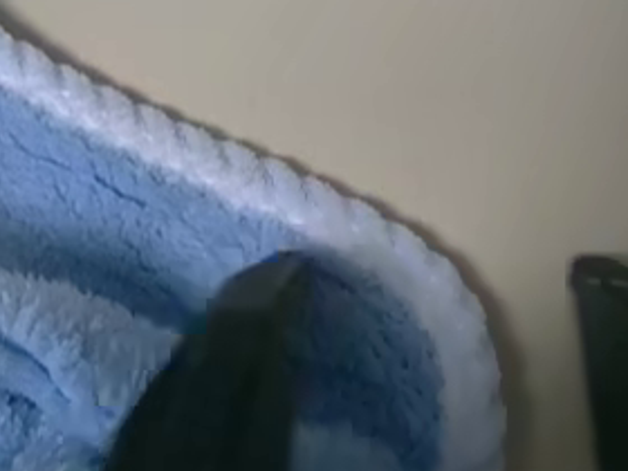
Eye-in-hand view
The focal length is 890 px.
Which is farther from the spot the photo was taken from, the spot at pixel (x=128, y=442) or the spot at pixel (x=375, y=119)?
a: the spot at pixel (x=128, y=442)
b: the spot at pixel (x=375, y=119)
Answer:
b: the spot at pixel (x=375, y=119)
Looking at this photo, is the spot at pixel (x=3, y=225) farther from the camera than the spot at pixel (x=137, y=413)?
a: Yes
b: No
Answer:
a: Yes
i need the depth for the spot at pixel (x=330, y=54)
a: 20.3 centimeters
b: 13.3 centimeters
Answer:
b: 13.3 centimeters
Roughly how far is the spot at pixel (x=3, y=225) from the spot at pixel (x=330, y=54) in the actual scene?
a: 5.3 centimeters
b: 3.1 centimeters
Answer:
a: 5.3 centimeters
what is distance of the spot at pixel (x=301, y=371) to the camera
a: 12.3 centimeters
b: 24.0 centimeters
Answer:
a: 12.3 centimeters
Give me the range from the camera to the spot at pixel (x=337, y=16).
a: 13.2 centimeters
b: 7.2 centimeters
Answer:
a: 13.2 centimeters
